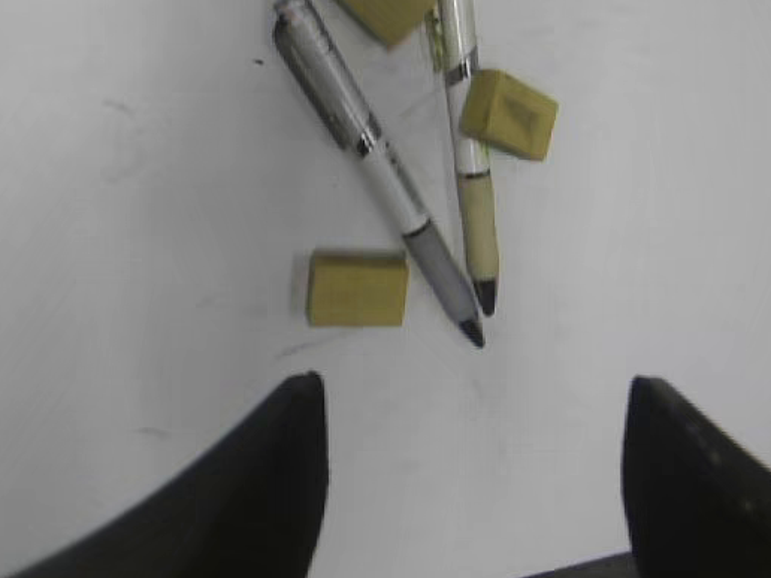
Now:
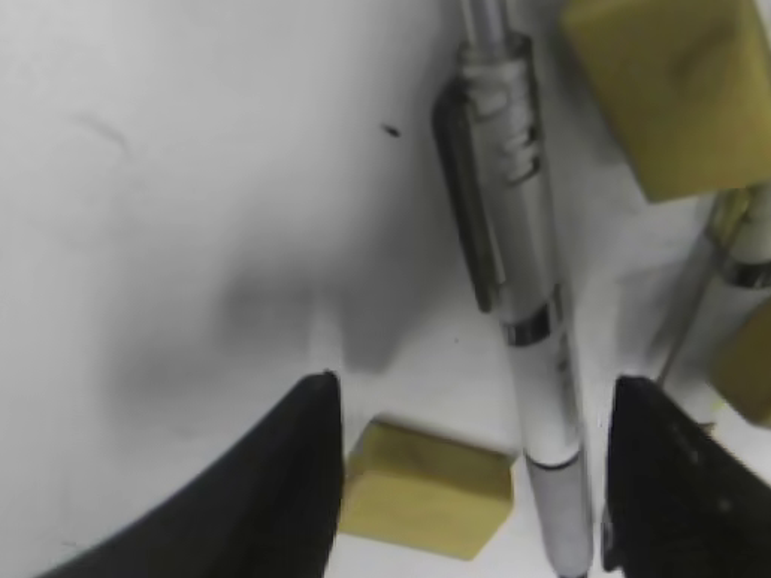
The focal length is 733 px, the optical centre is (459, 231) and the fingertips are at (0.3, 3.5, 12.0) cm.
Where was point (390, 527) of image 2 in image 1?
[344, 311]
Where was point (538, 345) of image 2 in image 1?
[375, 151]
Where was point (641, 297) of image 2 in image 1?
[422, 119]
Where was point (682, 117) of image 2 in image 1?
out of view
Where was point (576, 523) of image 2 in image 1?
[447, 271]
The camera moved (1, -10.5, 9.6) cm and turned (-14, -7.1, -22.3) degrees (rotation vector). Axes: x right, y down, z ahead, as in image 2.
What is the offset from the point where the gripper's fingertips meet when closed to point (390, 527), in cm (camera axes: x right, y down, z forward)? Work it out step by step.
Same point in image 1: (344, 311)
Lens distortion: small
Without the rotation = (344, 311) rotated by (14, 7.1, 22.3) degrees = (446, 103)
Parallax in y = 103 - 527 = -424 px
Pixels from centre = 103 - 231 = -128 px
Depth = (focal length · move down - pixels from centre · move ahead) / parallax = (733 · (-10.5) - (-128) · 9.6) / (-424) = (-7696.5 - (-1228.8)) / (-424) = -6467.7 / (-424) = 15.3 cm
Right of the camera = (x - centre x) · depth / focal length = (390 - 459) · 15.3 / 733 = -1.4 cm
Down from the camera = (y - centre y) · depth / focal length = (527 - 231) · 15.3 / 733 = 6.2 cm
From the fingertips = (right, down, depth) - fingertips = (-1.4, 6.2, 15.3) - (0.3, 3.5, 12.0) = (-1.7, 2.7, 3.3) cm
Between the fingers? no
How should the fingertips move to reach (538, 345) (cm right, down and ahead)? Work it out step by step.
Same point in image 1: (375, 151)
Lens distortion: small
Without the rotation = (375, 151) rotated by (14, 7.1, 22.3) degrees = (537, -44)
Parallax in y = -44 - 345 = -389 px
Pixels from centre = -44 - 231 = -275 px
Depth = (focal length · move down - pixels from centre · move ahead) / parallax = (733 · (-10.5) - (-275) · 9.6) / (-389) = (-7696.5 - (-2640)) / (-389) = -5056.5 / (-389) = 13.0 cm
Right of the camera = (x - centre x) · depth / focal length = (538 - 459) · 13.0 / 733 = 1.4 cm
Down from the camera = (y - centre y) · depth / focal length = (345 - 231) · 13.0 / 733 = 2.0 cm
From the fingertips = (right, down, depth) - fingertips = (1.4, 2.0, 13.0) - (0.3, 3.5, 12.0) = (1.1, -1.5, 1.0) cm
Between the fingers? maybe
